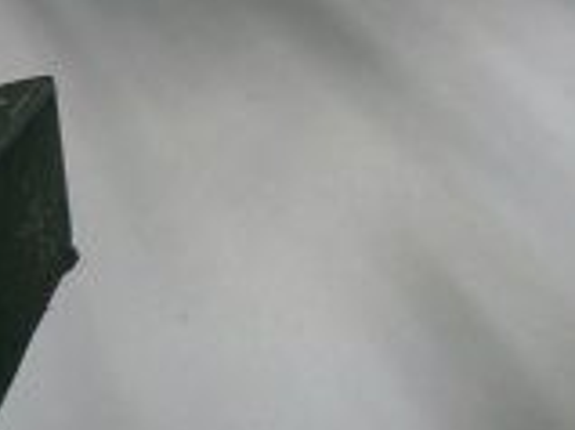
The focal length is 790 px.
I'm checking: the point at (124, 420) further than 8 cm from the camera?
a) Yes
b) No
Answer:
a
I'm checking: the point at (558, 92) further than 30 cm from the camera?
a) No
b) Yes
Answer:
a
I'm checking: the point at (388, 178) further than 24 cm from the camera?
a) No
b) Yes
Answer:
a
